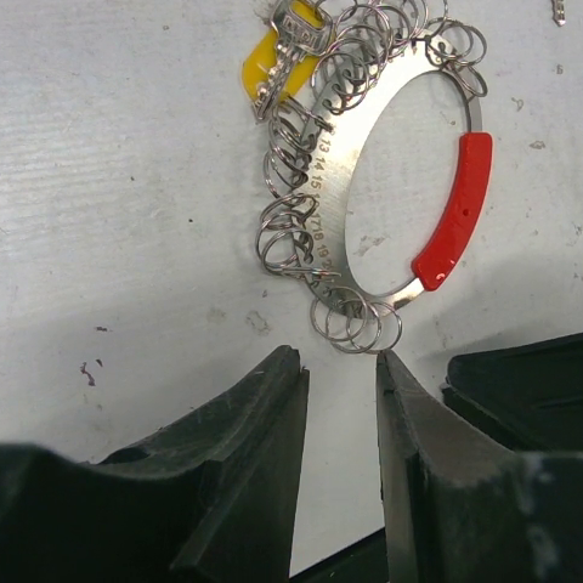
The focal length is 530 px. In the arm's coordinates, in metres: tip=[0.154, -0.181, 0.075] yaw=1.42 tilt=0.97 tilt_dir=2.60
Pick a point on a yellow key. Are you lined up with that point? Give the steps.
Yellow key: at (270, 60)
Where the gripper would land, going straight down: (259, 337)
Error right in the picture ≈ 0.002 m
Error up in the picture ≈ 0.108 m
Picture right, in the arm's axes = (cos(yaw), sin(yaw)) = (cos(1.42), sin(1.42)) = (0.150, 0.989)
Picture up, in the arm's axes = (-sin(yaw), cos(yaw)) = (-0.989, 0.150)
Move = error right × picture right + error up × picture up = 0.002 × (0.150, 0.989) + 0.108 × (-0.989, 0.150) = (-0.107, 0.018) m
Target = tip + move = (0.154, -0.181) + (-0.107, 0.018) = (0.047, -0.163) m
Distance to move = √((-0.107)² + 0.018²) = 0.109 m
Lined up (within 0.02 m)? 0.109 ≥ 0.02, so no
